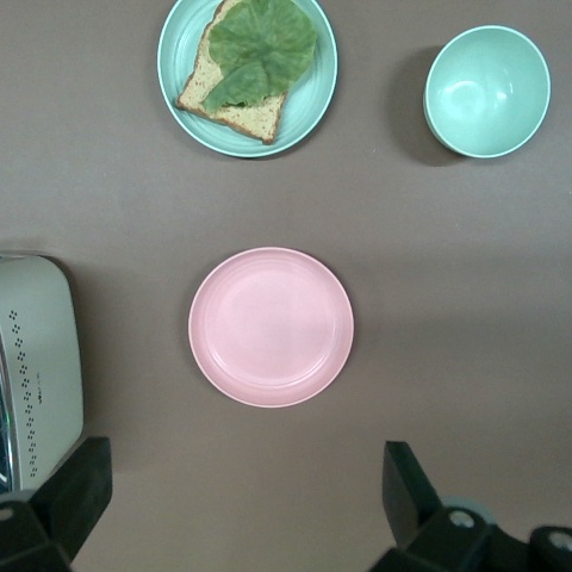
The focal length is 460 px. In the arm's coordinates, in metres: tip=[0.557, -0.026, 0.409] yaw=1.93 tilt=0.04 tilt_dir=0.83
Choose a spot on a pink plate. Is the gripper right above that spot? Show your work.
Pink plate: pixel (269, 315)
Where the gripper would land: (263, 301)
Offset right in the image: about 0.007 m
Offset up in the image: about -0.018 m
Image right, in the arm's axes = (cos(yaw), sin(yaw)) = (cos(1.93), sin(1.93)) = (-0.352, 0.936)
Image up, in the arm's axes = (-sin(yaw), cos(yaw)) = (-0.936, -0.352)
Move = offset right * image right + offset up * image up = 0.007 * (-0.352, 0.936) + (-0.018) * (-0.936, -0.352) = (0.014, 0.013) m
Goal = tip + move = (0.557, -0.026) + (0.014, 0.013) = (0.571, -0.013) m
Length of the move = sqrt(0.014^2 + 0.013^2) = 0.019 m
Lined up (within 0.02 m)? 0.019 < 0.02, so yes
